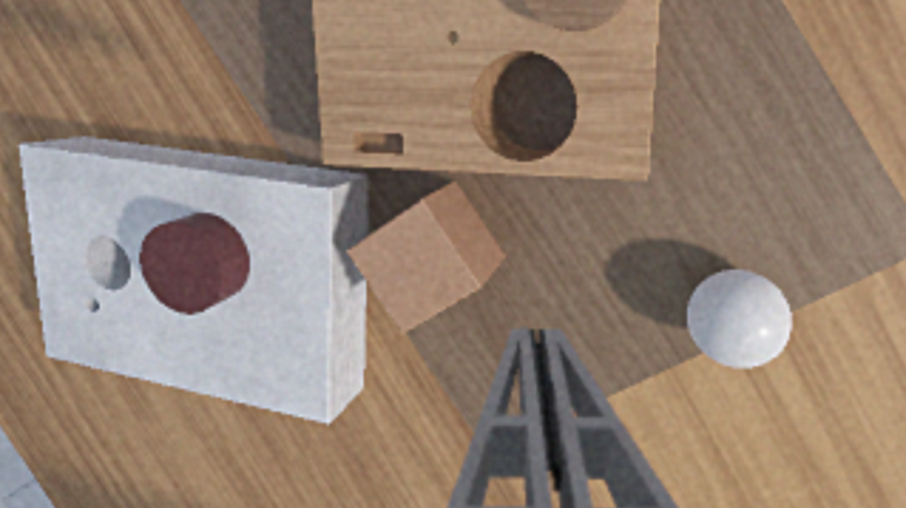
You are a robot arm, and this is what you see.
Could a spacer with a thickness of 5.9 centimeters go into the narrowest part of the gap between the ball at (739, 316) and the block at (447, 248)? Yep.
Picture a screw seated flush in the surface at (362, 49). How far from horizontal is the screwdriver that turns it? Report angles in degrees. 90°.
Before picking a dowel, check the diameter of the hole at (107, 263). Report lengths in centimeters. 2.9 centimeters.
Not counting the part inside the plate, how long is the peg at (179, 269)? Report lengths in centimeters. 2.0 centimeters.
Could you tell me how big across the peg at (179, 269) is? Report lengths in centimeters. 4.3 centimeters.
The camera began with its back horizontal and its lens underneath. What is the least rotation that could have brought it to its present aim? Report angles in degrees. 26°.
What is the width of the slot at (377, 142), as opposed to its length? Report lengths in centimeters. 0.9 centimeters.
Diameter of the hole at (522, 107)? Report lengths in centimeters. 4.3 centimeters.
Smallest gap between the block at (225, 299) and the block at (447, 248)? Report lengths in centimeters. 1.2 centimeters.
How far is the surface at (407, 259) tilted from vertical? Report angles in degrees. 90°.
